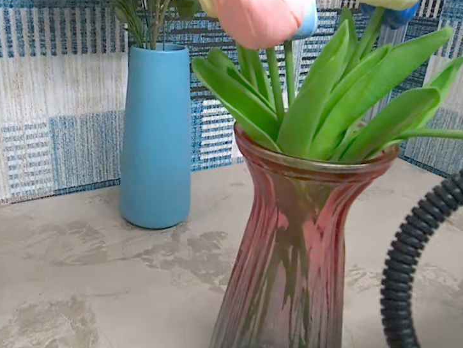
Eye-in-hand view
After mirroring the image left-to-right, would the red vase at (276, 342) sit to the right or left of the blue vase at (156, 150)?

left

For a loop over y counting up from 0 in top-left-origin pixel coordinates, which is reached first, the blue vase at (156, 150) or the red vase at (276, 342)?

the blue vase

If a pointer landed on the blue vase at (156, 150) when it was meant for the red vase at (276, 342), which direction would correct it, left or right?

right

